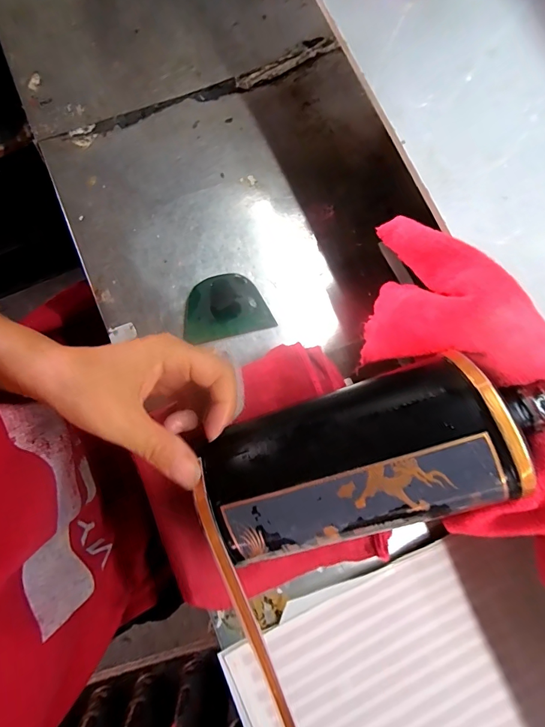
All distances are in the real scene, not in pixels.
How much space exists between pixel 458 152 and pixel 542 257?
86mm

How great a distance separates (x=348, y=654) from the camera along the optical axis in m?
0.345

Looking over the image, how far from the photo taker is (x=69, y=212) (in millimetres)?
335

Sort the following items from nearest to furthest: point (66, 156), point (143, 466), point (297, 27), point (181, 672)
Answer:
point (143, 466) < point (66, 156) < point (297, 27) < point (181, 672)

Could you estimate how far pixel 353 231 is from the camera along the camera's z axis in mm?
369

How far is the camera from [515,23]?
272mm

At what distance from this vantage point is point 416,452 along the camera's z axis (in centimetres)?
20.7

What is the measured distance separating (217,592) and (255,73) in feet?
1.538

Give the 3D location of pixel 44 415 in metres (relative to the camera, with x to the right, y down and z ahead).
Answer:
(-0.173, 0.037, 0.278)

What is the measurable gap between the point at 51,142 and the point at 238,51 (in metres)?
0.219

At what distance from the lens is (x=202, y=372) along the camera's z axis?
23.0 cm

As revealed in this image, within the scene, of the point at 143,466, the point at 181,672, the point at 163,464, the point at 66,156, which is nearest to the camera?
the point at 163,464

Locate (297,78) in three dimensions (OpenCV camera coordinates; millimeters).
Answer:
(24, -302, 375)

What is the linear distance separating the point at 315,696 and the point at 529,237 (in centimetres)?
36.7

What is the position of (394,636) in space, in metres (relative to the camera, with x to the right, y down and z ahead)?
(0.090, 0.207, 0.350)

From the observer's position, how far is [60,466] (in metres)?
0.264

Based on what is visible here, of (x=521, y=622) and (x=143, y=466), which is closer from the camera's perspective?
(x=143, y=466)

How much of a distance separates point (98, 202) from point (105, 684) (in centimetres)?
92.1

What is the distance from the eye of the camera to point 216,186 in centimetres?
35.5

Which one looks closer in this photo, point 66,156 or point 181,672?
point 66,156

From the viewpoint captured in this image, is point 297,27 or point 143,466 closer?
point 143,466

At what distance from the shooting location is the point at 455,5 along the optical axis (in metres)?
0.264

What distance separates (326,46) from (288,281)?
264mm
